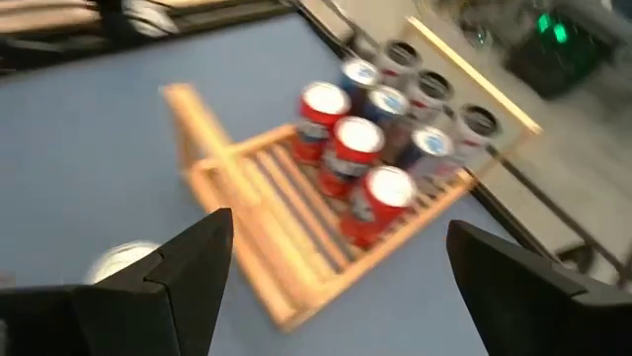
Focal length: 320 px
1. Is it more than 90 cm from the camera to the spot at pixel x=416, y=173? Answer yes or no.
no
2. Let me know the depth of the spot at pixel x=82, y=93. Use cm.
approximately 47.2 cm
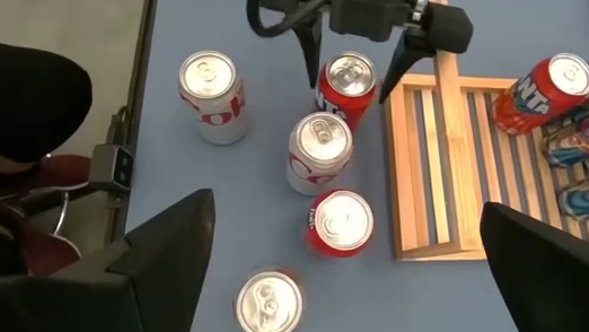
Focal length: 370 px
3. Is it more than 30 cm from the camera to the spot at pixel x=324, y=285? Answer yes or no.
yes
4. Let me know the depth of the spot at pixel x=138, y=289. Use cm.
approximately 6.6 cm
